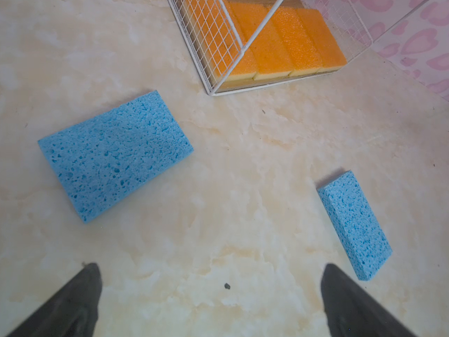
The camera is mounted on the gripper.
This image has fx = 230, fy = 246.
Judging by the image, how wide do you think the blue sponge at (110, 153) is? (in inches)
2.9 in
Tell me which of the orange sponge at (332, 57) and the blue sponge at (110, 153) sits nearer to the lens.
the blue sponge
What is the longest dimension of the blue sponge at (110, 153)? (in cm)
11.7 cm
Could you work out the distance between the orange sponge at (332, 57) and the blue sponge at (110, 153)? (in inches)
15.6 in
